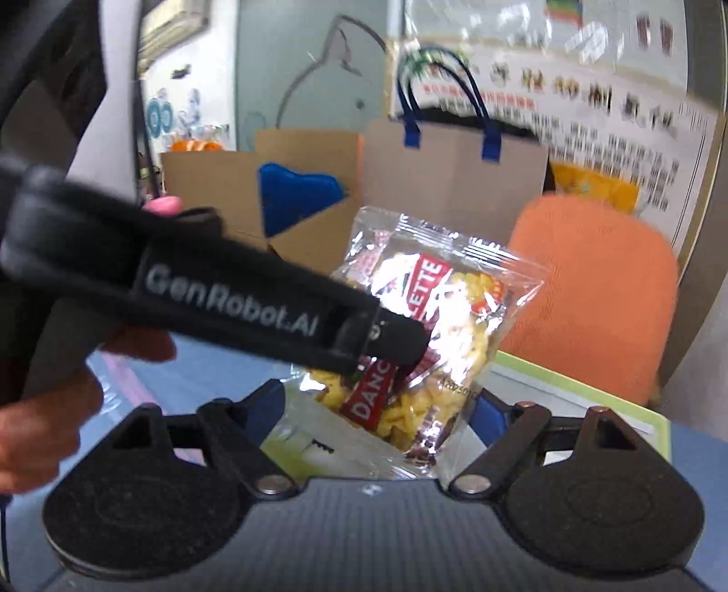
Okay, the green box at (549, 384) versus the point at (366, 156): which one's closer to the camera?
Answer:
the green box at (549, 384)
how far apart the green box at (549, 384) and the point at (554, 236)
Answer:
38.5 cm
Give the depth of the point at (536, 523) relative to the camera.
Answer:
4.2 cm
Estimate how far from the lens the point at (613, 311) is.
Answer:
49.5 cm
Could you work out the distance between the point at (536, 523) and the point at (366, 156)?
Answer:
81.0 cm
